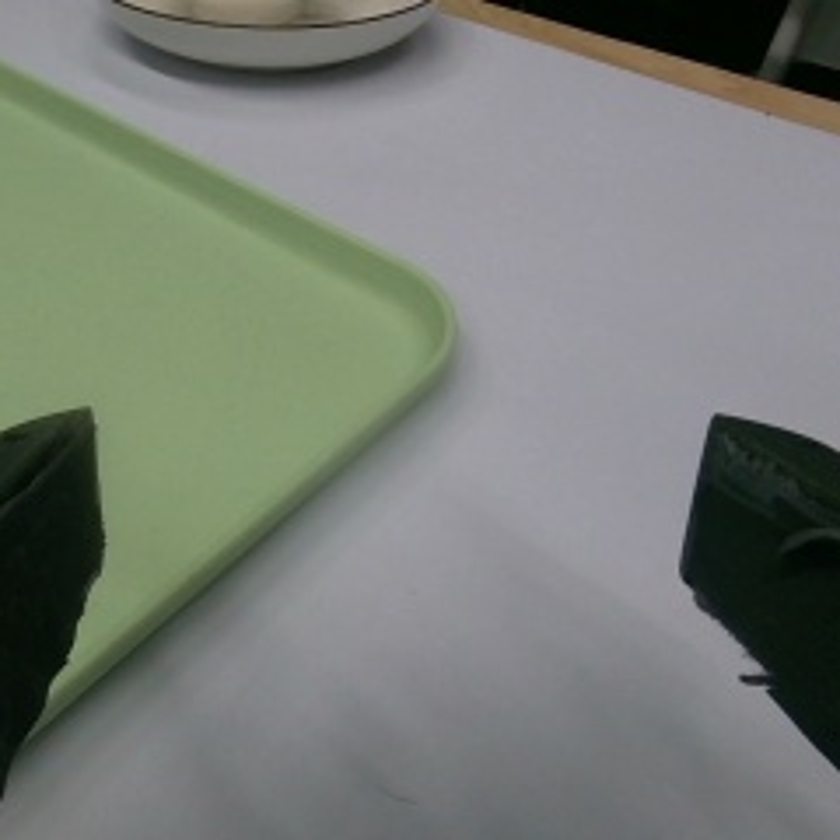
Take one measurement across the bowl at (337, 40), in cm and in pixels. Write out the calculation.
Actual size ≈ 12.1 cm
Edges: (134, 35), (404, 35)
Size in the image = 404 - 134 = 270 px
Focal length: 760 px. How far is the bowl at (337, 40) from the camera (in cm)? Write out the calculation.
Distance from the camera = focal length · actual size / size in the image = 760 · 12.1 / 270 = 34.1 cm
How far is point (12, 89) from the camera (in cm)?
32.0
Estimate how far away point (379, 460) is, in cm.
19.5
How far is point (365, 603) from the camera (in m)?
0.17
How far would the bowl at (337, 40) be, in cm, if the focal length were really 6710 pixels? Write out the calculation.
Distance from the camera = focal length · actual size / size in the image = 6710 · 12.1 / 270 = 300.7 cm
